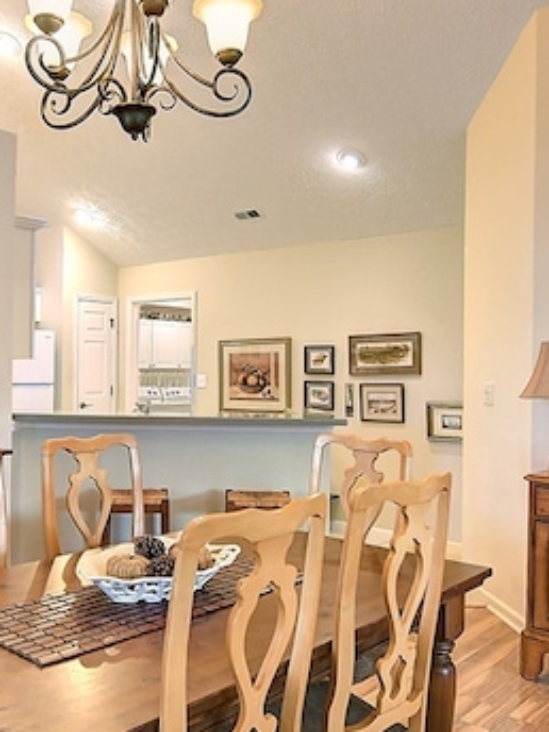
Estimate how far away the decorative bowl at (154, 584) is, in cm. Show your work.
Opposite edges: (101, 590), (240, 546)
Actual size ≈ 35.1 cm
Size in pixels = √((240 - 101)² + (590 - 546)²) = 146 px
Focal length ≈ 750 px
Distance = focal length × actual size / size in pixels = 750 × 35.1 / 146 = 180.3 cm
